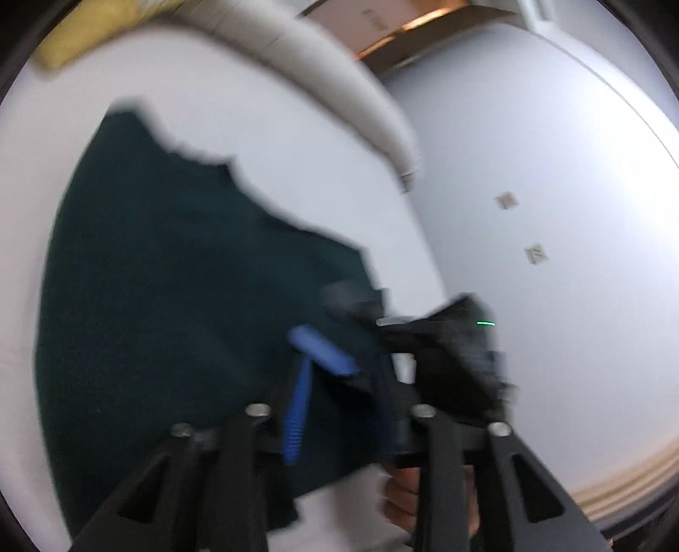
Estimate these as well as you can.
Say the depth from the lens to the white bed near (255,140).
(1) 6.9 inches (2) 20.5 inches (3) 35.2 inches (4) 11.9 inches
(4)
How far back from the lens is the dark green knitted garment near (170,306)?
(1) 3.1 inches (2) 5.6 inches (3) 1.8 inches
(2)
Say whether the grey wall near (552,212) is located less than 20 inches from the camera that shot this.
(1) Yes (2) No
(2)
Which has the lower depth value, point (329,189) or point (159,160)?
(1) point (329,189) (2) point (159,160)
(2)
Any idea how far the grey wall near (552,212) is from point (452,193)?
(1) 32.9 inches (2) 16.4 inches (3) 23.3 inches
(3)
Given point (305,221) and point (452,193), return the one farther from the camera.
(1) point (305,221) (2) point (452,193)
(2)
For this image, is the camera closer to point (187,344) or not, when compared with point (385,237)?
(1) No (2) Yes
(2)
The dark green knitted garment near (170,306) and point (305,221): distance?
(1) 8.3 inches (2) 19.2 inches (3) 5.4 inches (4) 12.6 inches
(1)
